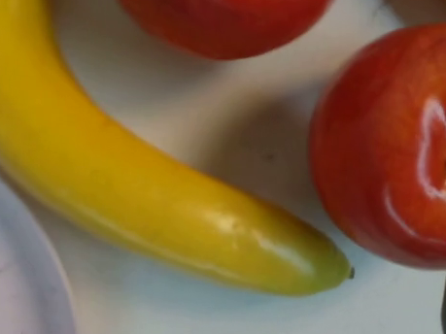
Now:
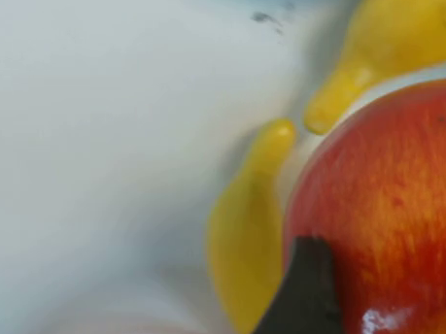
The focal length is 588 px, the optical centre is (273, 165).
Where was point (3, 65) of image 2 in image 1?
out of view
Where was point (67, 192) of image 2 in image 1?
out of view
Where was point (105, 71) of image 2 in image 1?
out of view
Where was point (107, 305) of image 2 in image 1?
out of view
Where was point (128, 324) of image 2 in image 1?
out of view
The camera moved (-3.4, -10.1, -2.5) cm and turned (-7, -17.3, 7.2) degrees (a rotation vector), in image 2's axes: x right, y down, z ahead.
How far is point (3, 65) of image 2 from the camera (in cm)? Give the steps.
Match in image 1: out of view, so can't triangulate
Depth: about 25.2 cm
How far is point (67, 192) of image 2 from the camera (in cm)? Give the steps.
Match in image 1: out of view, so can't triangulate
Depth: about 26.3 cm
